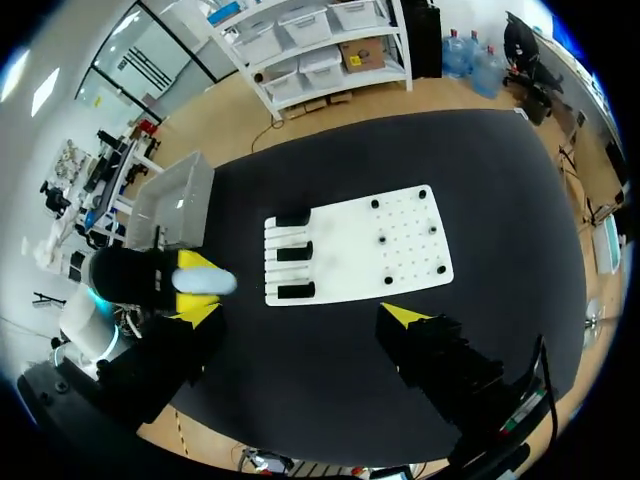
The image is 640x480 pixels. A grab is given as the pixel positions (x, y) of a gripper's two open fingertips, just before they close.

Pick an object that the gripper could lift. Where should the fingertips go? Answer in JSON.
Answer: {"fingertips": [[300, 279], [302, 305]]}

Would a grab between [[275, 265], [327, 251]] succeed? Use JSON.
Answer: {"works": true}

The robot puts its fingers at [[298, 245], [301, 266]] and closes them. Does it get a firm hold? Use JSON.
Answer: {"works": true}

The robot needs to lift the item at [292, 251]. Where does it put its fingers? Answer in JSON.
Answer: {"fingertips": [[299, 243], [300, 268]]}

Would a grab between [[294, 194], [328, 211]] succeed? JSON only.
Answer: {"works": false, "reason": "slips"}

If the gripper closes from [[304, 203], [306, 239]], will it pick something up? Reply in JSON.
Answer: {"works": true}

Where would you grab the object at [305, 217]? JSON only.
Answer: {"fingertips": [[277, 230], [323, 218]]}

